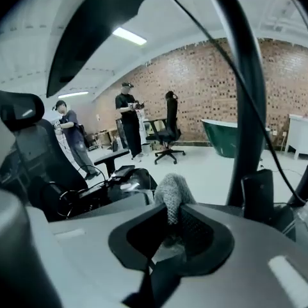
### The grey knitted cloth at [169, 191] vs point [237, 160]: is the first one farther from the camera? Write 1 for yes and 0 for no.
0

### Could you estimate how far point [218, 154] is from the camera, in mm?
1631 millimeters.

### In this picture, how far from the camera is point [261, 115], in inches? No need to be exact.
3 inches.

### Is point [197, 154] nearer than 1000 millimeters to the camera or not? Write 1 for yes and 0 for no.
0

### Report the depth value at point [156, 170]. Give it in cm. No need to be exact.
168 centimeters.

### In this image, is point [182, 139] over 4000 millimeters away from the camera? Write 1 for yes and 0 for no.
0

